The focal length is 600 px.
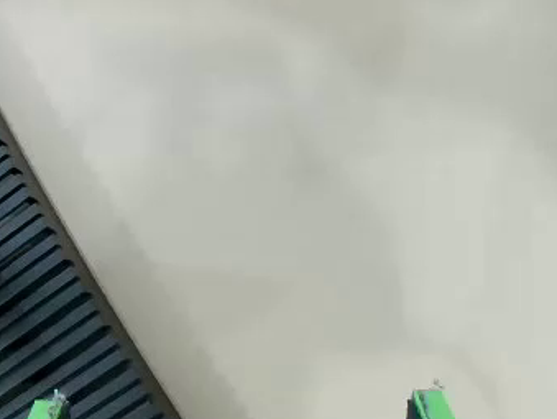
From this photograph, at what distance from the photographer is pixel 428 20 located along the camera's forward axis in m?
0.267

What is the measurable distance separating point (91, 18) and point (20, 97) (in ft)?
0.170

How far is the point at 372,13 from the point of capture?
0.269 metres

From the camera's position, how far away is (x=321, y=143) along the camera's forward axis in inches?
10.15

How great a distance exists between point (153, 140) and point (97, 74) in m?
0.045

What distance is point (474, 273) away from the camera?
0.245 metres

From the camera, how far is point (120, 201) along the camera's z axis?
0.256 metres

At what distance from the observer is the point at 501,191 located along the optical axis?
0.251 meters

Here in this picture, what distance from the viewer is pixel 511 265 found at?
245mm

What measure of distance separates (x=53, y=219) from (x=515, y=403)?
0.712ft

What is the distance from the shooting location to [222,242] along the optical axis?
25.1 cm

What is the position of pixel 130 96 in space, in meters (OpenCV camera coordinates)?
(-0.067, -0.053, 0.265)

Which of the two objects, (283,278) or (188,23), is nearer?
(283,278)

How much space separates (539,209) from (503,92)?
56 millimetres

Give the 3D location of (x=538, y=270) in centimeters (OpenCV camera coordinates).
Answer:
(11.4, 2.5, 24.4)

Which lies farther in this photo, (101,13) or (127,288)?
(101,13)

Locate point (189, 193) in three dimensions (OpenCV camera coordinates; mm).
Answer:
(-38, -7, 255)

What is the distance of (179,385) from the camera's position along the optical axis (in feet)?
0.787

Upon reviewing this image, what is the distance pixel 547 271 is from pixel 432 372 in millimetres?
68

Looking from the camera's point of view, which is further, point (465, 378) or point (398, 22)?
point (398, 22)

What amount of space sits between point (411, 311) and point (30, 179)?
0.173m
